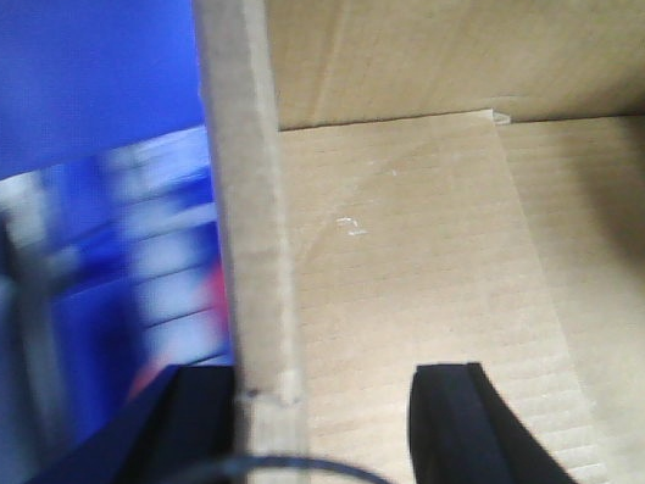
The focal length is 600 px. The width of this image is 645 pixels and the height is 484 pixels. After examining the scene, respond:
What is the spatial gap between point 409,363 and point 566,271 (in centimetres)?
10.0

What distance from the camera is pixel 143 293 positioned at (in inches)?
14.72

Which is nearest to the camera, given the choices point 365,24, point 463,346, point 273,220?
point 273,220

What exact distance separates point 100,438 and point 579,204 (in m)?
0.31

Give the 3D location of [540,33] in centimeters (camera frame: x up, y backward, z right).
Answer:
(9.4, -27.2, 9.8)

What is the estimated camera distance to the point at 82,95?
39.1cm

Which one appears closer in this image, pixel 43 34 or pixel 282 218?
pixel 282 218

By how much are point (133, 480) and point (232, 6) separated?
0.237 feet

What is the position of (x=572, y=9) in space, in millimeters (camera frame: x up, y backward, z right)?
(100, -259, 107)

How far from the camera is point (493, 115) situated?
34.0 centimetres

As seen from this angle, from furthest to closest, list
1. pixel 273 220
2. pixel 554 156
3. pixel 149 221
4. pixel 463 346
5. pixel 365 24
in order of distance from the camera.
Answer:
pixel 149 221, pixel 554 156, pixel 463 346, pixel 365 24, pixel 273 220

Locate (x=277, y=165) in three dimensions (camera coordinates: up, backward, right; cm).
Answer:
(1.3, -9.9, -0.7)

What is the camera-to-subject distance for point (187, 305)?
0.36 m

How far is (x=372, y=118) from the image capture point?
0.32 m

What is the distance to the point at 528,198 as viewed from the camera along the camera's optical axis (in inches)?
13.02

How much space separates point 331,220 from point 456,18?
0.11 m

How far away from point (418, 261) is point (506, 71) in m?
0.10

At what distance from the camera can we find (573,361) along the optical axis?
1.001 ft

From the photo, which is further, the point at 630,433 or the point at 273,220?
the point at 630,433

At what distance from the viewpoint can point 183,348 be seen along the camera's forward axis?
1.150 feet

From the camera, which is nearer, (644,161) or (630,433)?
(630,433)

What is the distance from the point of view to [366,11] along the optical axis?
0.24 metres

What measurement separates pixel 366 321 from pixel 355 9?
0.472ft
